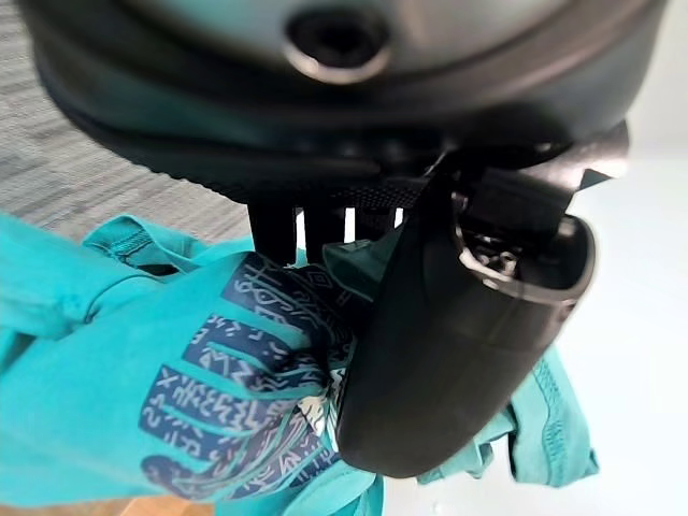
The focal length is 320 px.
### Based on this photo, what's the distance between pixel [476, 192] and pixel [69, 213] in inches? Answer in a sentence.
I'd say 28.7in.

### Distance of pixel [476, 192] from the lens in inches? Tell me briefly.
About 2.4in from the camera.

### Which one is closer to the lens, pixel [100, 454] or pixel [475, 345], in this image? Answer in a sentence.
Pixel [475, 345] is nearer.

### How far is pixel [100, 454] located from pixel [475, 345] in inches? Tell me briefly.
4.0in

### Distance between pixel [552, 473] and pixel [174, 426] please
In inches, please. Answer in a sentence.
I get 5.1in.

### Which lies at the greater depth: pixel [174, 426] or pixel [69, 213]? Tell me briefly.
pixel [69, 213]

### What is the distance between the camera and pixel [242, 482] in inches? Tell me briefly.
About 3.6in from the camera.

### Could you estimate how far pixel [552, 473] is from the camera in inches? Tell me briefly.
Looks like 4.7in.

